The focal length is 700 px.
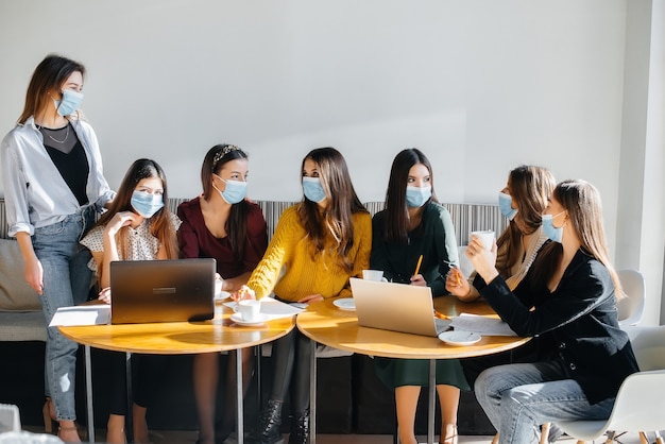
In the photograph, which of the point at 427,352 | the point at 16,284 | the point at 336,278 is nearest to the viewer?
the point at 427,352

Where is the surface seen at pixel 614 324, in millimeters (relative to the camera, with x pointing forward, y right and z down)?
(2309, 924, 336)

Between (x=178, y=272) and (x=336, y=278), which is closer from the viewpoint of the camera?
(x=178, y=272)

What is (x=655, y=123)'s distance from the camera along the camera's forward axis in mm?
3816

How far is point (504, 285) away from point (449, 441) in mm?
843

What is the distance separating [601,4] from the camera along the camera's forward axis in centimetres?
400

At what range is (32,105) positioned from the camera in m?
2.91

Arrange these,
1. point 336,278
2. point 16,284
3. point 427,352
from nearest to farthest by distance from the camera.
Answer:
point 427,352, point 336,278, point 16,284

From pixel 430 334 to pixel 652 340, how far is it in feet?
2.75

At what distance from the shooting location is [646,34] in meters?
3.81

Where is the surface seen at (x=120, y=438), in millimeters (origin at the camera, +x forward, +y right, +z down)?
(2713, -816, 833)

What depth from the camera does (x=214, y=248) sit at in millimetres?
3109

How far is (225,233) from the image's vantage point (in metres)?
3.13

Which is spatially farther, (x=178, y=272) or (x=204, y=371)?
(x=204, y=371)

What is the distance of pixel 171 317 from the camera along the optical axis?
2.40 meters

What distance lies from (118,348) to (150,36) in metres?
2.37

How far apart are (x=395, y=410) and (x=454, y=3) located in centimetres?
236

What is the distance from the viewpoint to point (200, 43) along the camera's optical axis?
3980 mm

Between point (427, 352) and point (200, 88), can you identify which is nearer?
point (427, 352)

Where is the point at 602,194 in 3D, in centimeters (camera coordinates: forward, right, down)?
(409, 157, -16)

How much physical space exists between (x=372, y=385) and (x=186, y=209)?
1148 millimetres

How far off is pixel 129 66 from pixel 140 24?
241 millimetres

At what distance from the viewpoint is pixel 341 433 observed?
3215mm
